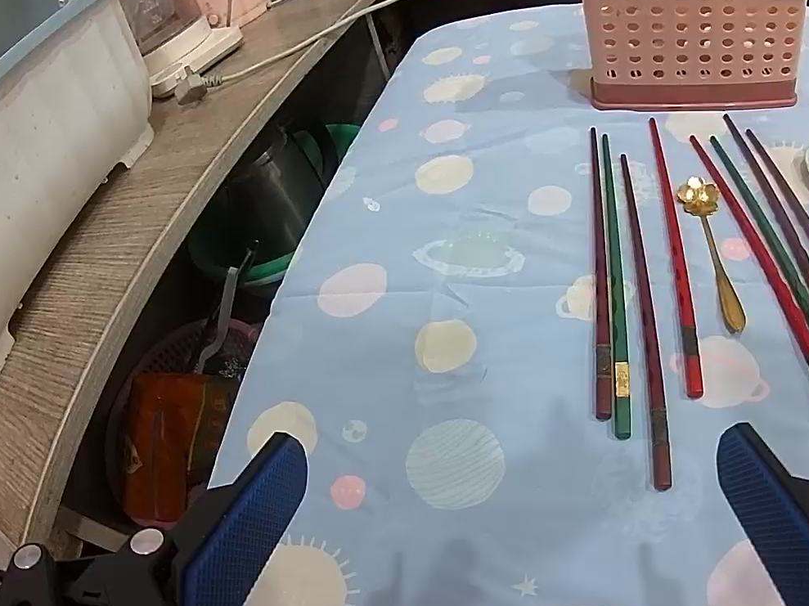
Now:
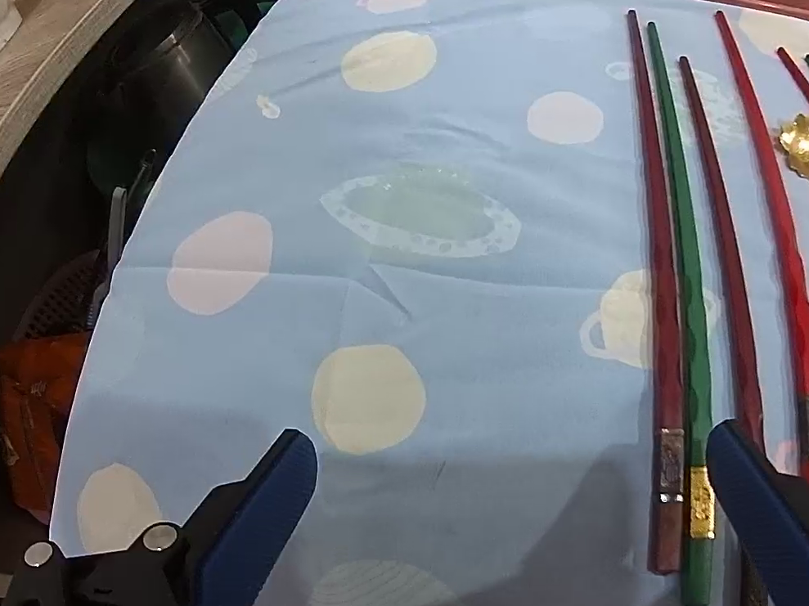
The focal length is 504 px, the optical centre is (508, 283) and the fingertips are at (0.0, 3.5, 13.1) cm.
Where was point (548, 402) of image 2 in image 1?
[540, 338]
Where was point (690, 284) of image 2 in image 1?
[616, 280]
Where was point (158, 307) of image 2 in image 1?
[311, 316]
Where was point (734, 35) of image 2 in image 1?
[660, 133]
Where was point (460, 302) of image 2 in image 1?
[494, 297]
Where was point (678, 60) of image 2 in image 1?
[619, 157]
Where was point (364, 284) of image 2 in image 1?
[442, 293]
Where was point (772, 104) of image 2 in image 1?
[678, 175]
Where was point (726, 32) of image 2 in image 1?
[655, 132]
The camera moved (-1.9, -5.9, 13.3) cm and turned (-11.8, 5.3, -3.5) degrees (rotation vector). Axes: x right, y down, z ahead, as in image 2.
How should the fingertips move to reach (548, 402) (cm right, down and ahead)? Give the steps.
In image 1: (540, 338)
Lens distortion: small
Without the rotation = (540, 338) rotated by (11.8, -5.3, 3.5) degrees = (493, 234)
Disparity in y = 234 - 402 = -168 px
Pixels from centre = 234 - 283 = -49 px
Depth = (focal length * move down - pixels from centre * move ahead) / disparity = (504 * (-5.9) - (-49) * 13.3) / (-168) = (-2973.6 - (-651.7)) / (-168) = -2321.9 / (-168) = 13.8 cm
Right of the camera = (x - centre x) * depth / focal length = (548 - 508) * 13.8 / 504 = 1.1 cm
Down from the camera = (y - centre y) * depth / focal length = (402 - 283) * 13.8 / 504 = 3.3 cm
From the fingertips = (right, down, depth) - fingertips = (1.1, 3.3, 13.8) - (0.0, 3.5, 13.1) = (1.1, -0.2, 0.7) cm
Would closing now pinch that exact spot? maybe
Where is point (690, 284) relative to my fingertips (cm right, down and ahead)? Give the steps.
In image 1: (616, 280)
Lens distortion: small
Without the rotation = (616, 280) rotated by (11.8, -5.3, 3.5) degrees = (573, 181)
Disparity in x = 573 - 690 = -117 px
Pixels from centre = 573 - 508 = 65 px
Depth = (focal length * move right - pixels from centre * move ahead) / disparity = (504 * (-1.9) - 65 * 13.3) / (-117) = (-957.6 - 864.5) / (-117) = -1822.1 / (-117) = 15.6 cm
Right of the camera ≈ 5.9 cm
Down from the camera ≈ 0.0 cm
From the fingertips = (right, down, depth) - fingertips = (5.9, 0.0, 15.6) - (0.0, 3.5, 13.1) = (5.9, -3.5, 2.5) cm
Would closing now pinch that exact spot? no
